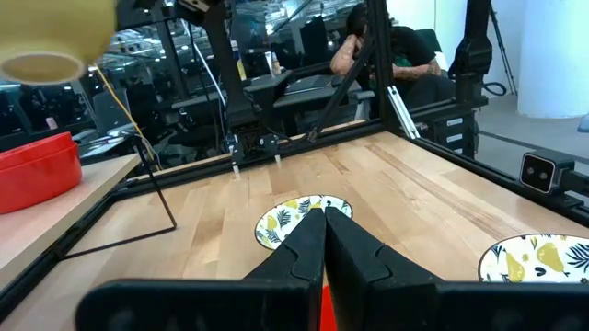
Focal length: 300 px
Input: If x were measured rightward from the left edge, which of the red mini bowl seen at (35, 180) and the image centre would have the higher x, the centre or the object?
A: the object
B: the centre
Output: B
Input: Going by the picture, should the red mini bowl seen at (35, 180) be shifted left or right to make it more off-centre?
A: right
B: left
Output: B
